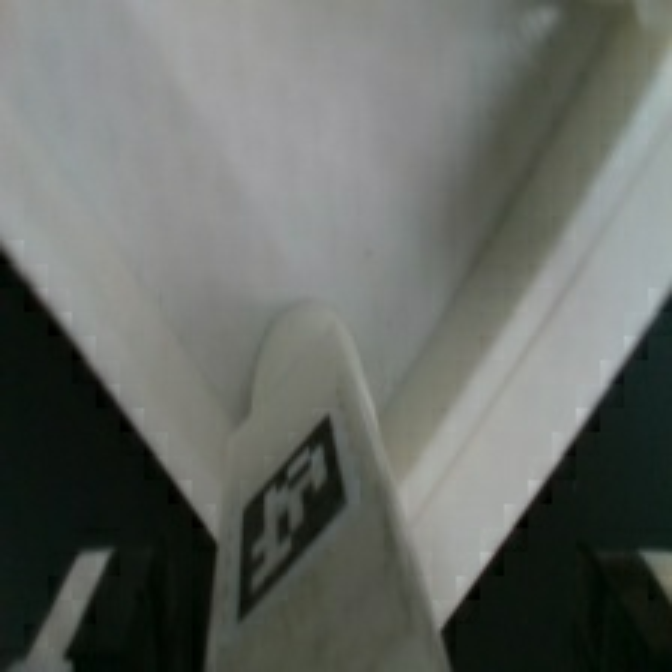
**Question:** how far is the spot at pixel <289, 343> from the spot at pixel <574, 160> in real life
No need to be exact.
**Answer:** A string stretched from the spot at pixel <574, 160> to the spot at pixel <289, 343> would measure 3 inches.

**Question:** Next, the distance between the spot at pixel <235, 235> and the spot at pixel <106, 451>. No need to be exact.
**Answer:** The distance separating the spot at pixel <235, 235> and the spot at pixel <106, 451> is roughly 2 inches.

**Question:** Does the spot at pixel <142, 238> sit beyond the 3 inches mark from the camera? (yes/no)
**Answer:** Yes

